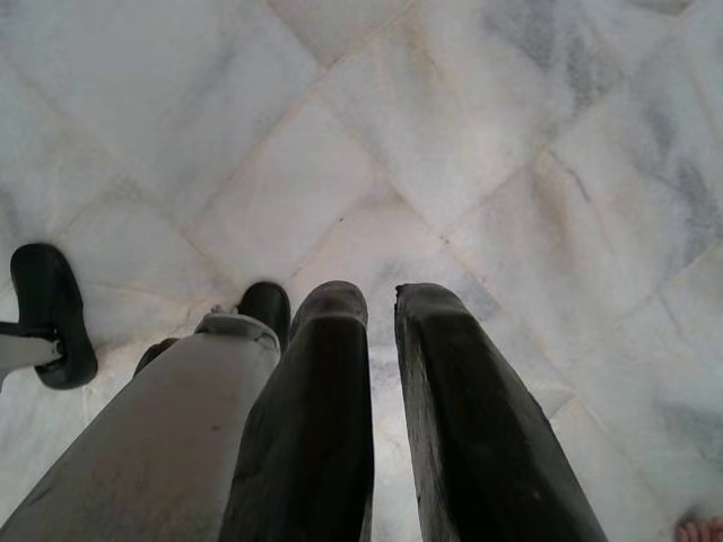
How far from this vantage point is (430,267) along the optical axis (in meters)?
0.658

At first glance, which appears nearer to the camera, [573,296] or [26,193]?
[26,193]

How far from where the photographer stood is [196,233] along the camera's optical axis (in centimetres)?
61.8

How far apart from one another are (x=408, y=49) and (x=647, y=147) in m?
0.389

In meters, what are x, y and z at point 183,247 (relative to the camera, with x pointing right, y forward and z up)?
(-0.237, 0.617, 0.025)

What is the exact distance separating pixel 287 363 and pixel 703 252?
0.843m

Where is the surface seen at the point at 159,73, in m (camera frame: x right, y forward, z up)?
(-0.262, 0.599, 0.255)

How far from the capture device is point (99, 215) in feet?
1.987

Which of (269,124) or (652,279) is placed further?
(652,279)

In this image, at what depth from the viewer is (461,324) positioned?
7.3 centimetres

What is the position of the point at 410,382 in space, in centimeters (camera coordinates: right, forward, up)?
(0.9, 7.9, -2.0)

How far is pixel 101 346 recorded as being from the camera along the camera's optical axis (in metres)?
0.619

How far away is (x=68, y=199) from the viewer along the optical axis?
602 millimetres

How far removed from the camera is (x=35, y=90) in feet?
1.929

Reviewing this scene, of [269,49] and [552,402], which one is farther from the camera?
[552,402]

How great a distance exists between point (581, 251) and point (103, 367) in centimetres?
70.6

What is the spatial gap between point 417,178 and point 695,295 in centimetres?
48.3

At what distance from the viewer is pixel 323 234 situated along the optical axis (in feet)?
2.087

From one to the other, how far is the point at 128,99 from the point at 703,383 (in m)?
0.959

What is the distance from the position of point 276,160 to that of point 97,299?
306 millimetres

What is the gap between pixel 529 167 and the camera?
2.169 ft
